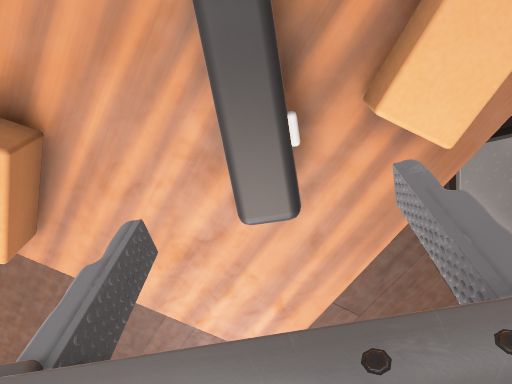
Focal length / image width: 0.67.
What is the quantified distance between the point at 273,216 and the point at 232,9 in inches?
6.67

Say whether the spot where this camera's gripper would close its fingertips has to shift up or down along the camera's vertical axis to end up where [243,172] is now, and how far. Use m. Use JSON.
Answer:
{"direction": "up", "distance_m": 0.025}

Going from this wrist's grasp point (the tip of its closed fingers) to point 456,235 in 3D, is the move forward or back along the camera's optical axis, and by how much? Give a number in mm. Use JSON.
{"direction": "back", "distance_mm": 59}

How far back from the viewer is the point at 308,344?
0.063m

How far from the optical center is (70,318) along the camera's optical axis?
107 mm

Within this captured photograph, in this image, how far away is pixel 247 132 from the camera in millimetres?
287

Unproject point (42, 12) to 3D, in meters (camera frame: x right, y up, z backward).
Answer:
(-0.189, 0.159, -0.308)

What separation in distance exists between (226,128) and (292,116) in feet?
0.183

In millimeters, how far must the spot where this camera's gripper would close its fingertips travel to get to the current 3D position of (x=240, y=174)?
149

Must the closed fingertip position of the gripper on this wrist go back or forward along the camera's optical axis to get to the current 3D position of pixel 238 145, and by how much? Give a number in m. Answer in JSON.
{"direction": "forward", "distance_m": 0.137}

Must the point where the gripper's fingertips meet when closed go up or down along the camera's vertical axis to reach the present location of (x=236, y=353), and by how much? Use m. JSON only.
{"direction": "down", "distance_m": 0.022}

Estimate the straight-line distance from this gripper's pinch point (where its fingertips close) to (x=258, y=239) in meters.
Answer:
0.266

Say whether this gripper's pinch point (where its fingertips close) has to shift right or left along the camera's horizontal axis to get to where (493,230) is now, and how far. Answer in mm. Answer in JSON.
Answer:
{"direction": "right", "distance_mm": 59}

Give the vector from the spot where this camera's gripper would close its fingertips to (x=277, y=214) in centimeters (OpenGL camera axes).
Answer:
(1.5, -1.2, -15.7)

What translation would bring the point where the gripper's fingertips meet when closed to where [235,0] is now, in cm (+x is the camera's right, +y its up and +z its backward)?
(-1.9, 14.9, -10.1)

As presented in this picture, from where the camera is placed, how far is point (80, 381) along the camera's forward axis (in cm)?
6.9

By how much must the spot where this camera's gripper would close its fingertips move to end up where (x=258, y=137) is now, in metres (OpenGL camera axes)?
(-0.002, 0.054, -0.134)

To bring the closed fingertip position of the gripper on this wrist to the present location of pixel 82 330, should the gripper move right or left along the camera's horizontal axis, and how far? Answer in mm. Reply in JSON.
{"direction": "left", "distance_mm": 57}

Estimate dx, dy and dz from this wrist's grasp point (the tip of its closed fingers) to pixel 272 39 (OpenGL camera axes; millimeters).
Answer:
(8, 125, -112)

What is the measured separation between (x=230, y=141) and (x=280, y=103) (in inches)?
2.03
